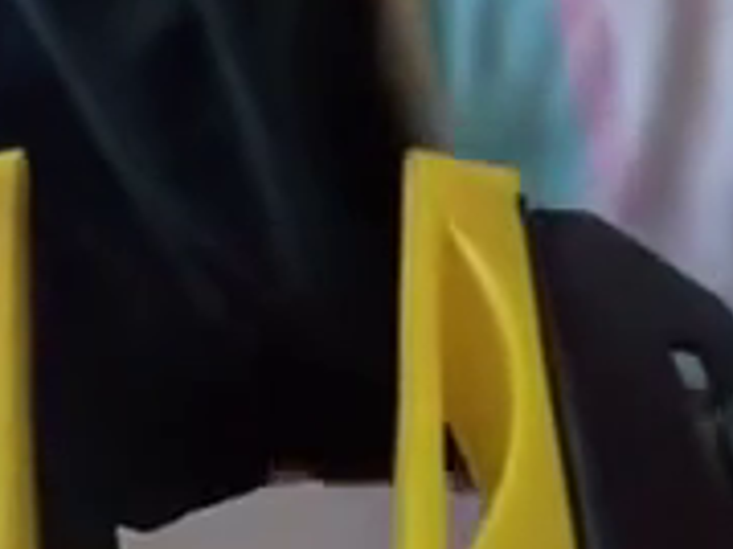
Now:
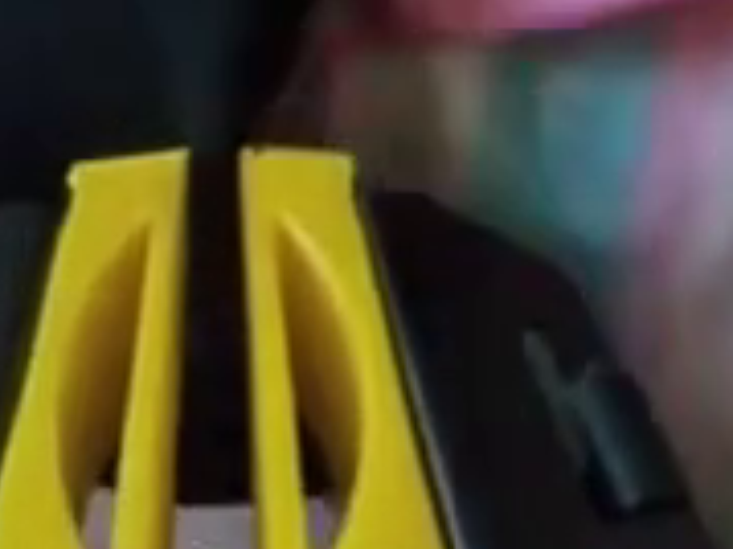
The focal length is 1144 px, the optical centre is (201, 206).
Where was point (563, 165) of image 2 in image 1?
[481, 71]
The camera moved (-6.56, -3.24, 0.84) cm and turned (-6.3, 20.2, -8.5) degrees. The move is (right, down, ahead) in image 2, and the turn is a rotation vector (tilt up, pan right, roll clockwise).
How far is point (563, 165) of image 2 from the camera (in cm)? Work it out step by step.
Match in image 1: (481, 71)
Lens distortion: too large to triangulate
Depth by eye ≈ 16.3 cm
